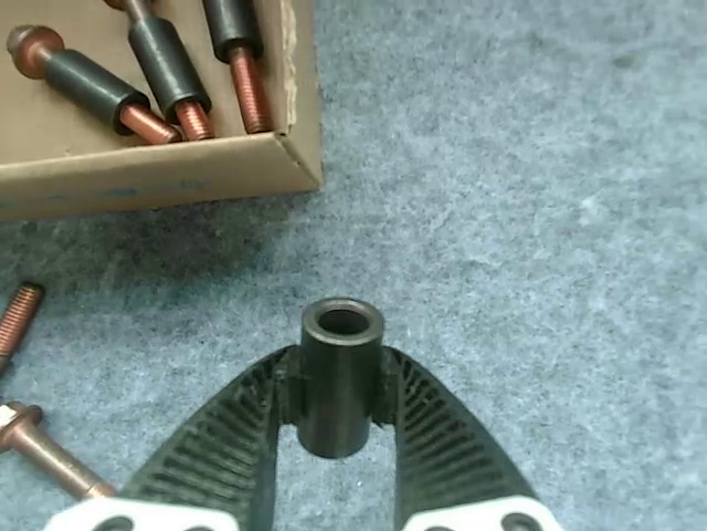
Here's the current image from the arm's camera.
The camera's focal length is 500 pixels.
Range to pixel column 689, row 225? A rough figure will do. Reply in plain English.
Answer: Pixel column 689, row 225 sits about 17 centimetres away.
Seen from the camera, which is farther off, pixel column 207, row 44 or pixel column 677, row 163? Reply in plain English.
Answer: Pixel column 207, row 44, I'd say.
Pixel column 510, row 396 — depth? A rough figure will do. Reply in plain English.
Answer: Close to 17 centimetres.
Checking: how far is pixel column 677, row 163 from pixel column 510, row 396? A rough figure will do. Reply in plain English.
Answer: Close to 10 centimetres.
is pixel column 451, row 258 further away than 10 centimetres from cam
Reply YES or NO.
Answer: YES
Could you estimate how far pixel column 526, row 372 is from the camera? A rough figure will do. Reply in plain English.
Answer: I'd estimate 17 centimetres.
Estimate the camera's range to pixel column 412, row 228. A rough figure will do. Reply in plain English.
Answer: Maybe 18 centimetres.
